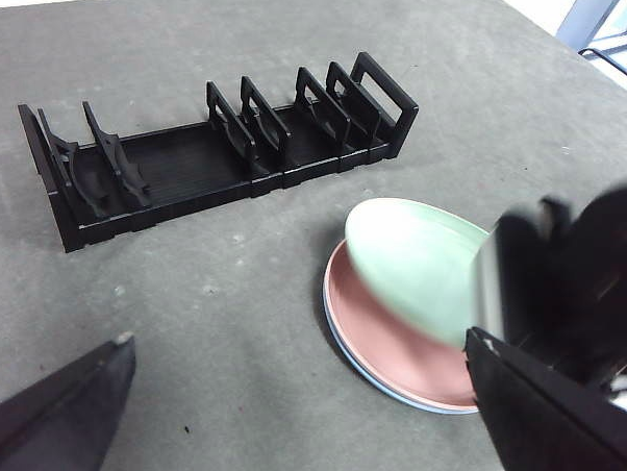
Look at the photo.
Measure the sideways offset of the green plate at (419, 262) from the jaws. (Unit: cm) Answer in JSON. Count left as positive. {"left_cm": -11.0}
How far apart are the jaw tips and the pink plate at (378, 336) in cm? Answer in JSON. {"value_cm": 33.0}
What's the approach-axis offset to the green plate at (419, 262) from the fingertips in cm? Answer in JSON. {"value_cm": 30.2}
